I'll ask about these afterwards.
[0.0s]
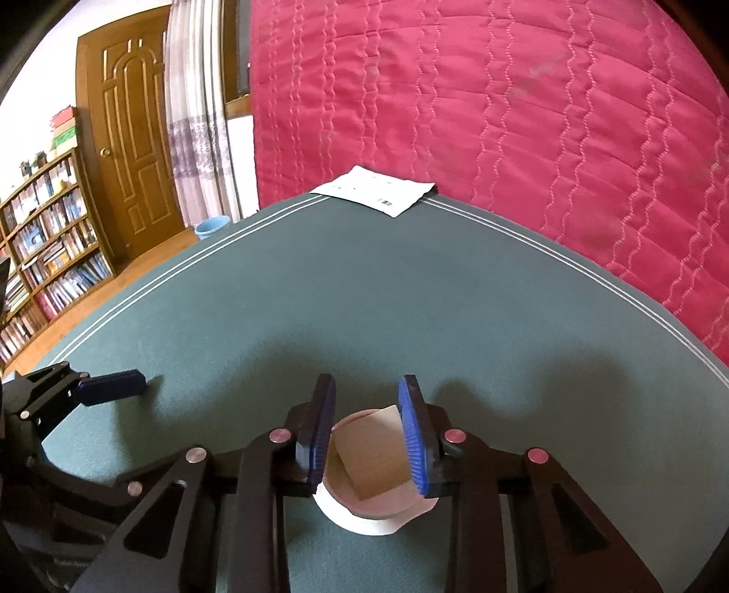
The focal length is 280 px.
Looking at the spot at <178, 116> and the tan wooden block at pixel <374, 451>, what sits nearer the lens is the tan wooden block at pixel <374, 451>.
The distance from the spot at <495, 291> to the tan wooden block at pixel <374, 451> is 16.6 cm.
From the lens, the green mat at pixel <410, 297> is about 21.2 cm away.
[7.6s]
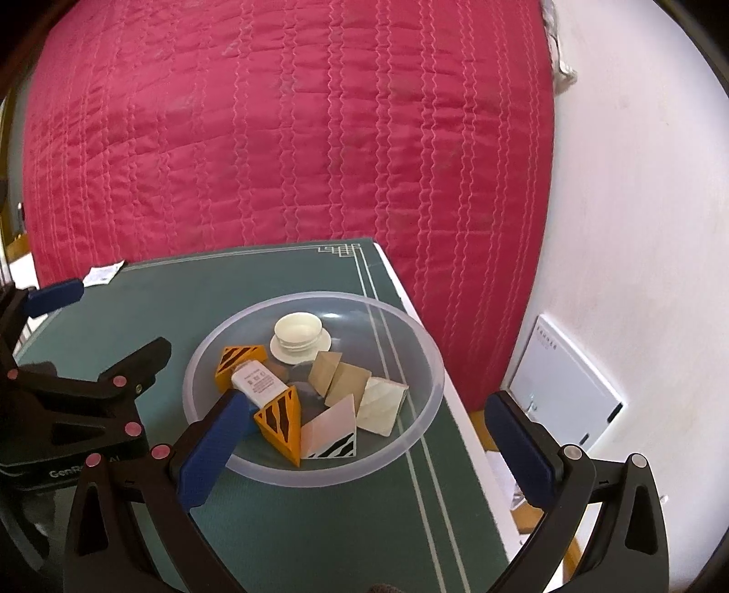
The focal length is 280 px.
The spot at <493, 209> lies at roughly 62.1 cm from the camera.
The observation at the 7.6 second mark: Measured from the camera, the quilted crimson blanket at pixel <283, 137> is 48.2 cm away.
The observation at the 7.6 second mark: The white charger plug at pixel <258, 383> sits 20.3 cm from the camera.
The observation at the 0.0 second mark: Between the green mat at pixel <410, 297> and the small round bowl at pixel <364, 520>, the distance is 15.9 cm.
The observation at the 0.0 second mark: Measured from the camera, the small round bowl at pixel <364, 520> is 8.6 cm away.
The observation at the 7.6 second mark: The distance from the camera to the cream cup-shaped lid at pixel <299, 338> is 27.4 cm.
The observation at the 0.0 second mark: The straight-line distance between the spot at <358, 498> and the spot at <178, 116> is 216.8 cm.
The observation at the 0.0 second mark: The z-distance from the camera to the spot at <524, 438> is 12.7 cm.
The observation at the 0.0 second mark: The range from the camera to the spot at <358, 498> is 9.4 cm.
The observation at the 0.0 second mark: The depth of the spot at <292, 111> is 46.5 cm.
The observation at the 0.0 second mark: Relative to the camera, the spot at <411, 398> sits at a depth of 10.2 cm.
